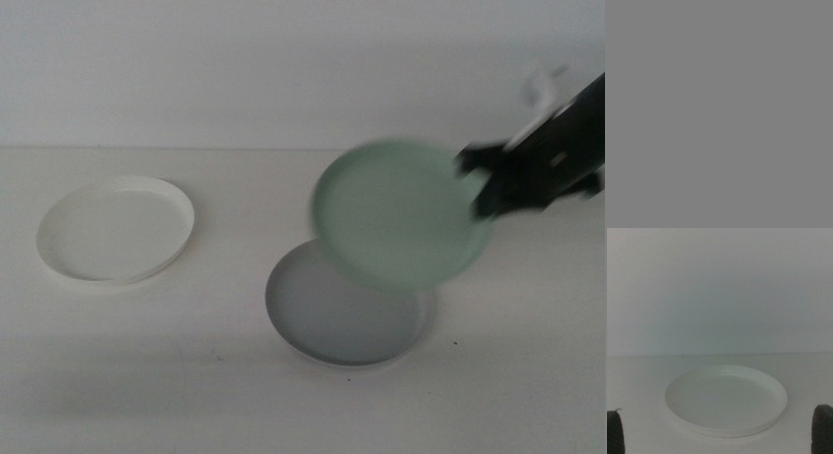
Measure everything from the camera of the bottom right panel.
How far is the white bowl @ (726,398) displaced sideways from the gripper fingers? Right: 2.5 centimeters.
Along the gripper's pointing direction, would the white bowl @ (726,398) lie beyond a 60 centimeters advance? No.
